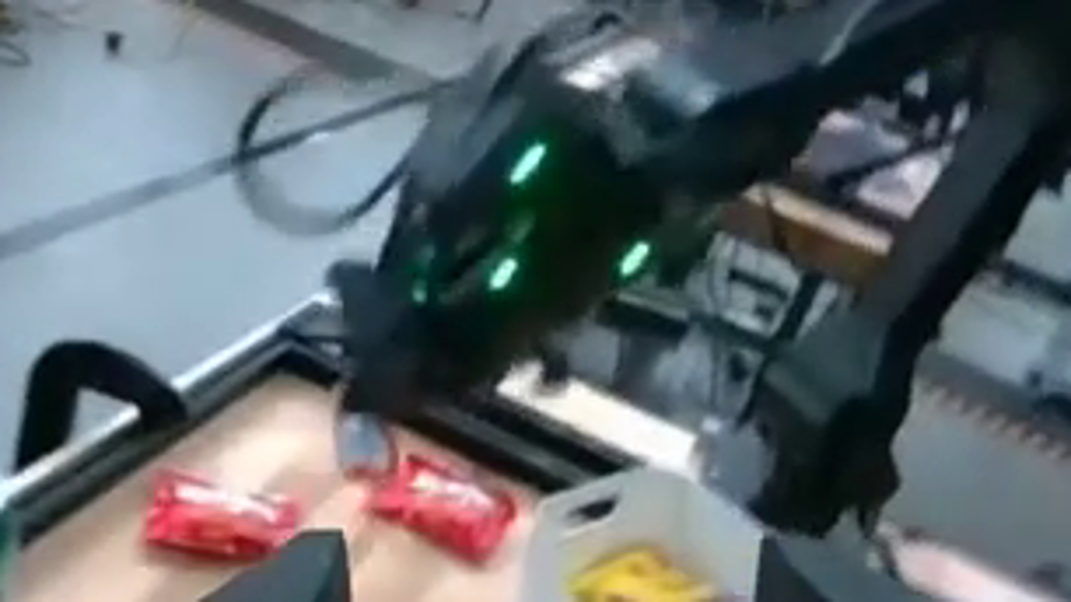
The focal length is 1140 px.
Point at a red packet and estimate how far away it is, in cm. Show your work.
Position in the image: (449, 509)
Edges: (386, 476), (502, 534)
Size in the image = √((502 − 386)² + (534 − 476)²) = 130 px
Real size ≈ 8.3 cm
Depth = focal length × real size / size in the image = 1140 × 8.3 / 130 = 72.8 cm
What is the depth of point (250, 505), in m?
0.659
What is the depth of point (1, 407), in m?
2.177
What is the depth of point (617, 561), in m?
0.684
